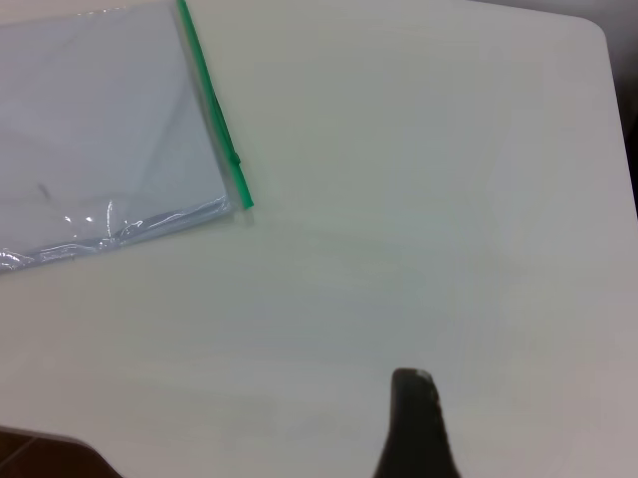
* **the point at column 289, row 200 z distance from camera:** 56.1 cm.
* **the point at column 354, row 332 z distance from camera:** 49.6 cm.
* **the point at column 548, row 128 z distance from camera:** 62.9 cm.
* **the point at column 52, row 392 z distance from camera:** 45.7 cm.
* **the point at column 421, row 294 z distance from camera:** 51.8 cm.
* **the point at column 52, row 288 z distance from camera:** 50.0 cm.
